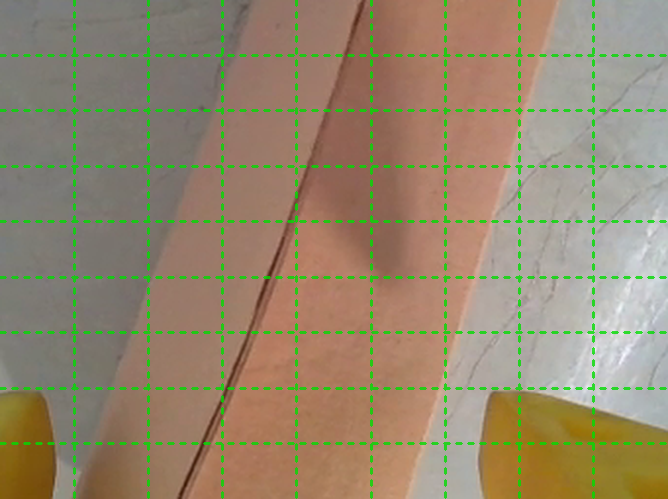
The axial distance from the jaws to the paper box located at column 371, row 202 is 2 cm.
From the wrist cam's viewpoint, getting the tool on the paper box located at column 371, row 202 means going up.
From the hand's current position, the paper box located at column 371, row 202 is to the right.
